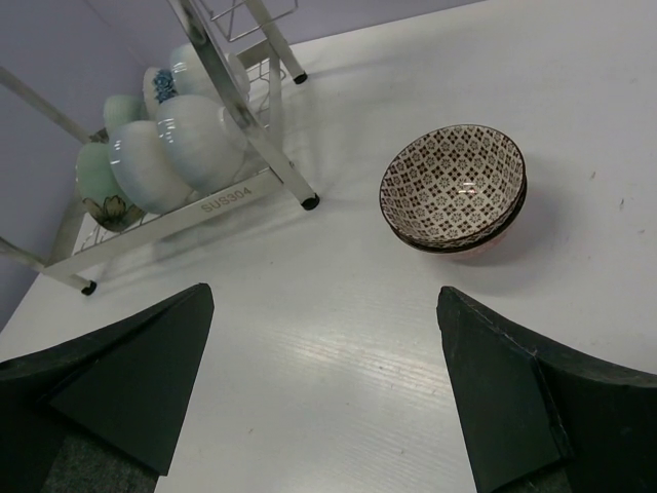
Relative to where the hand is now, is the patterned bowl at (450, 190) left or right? Right
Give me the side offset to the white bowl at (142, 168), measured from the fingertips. 221 millimetres left
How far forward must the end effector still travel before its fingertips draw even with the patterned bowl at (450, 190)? ~201 millimetres
